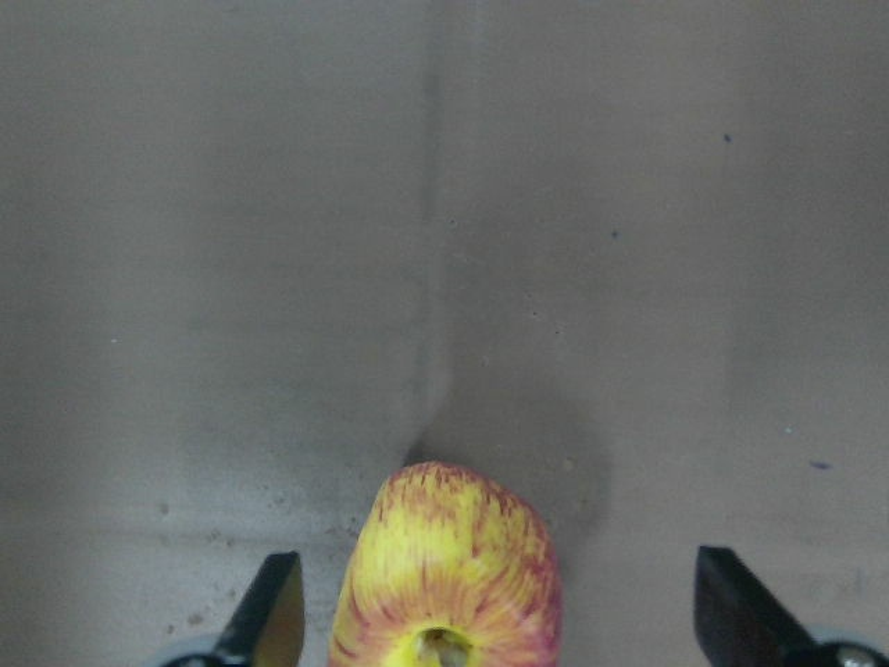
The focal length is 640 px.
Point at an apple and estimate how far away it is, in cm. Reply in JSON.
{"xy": [452, 584], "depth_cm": 11.7}
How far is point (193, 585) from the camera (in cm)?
18.0
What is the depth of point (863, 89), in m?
0.169
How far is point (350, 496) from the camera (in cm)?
17.8
